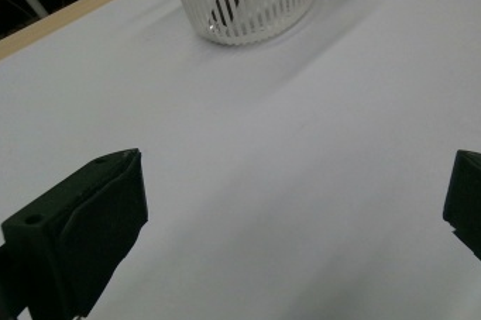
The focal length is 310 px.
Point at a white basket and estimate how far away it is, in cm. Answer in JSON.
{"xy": [237, 17], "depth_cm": 24.0}
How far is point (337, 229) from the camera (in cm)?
16.0
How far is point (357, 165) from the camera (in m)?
0.181
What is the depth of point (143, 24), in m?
0.311
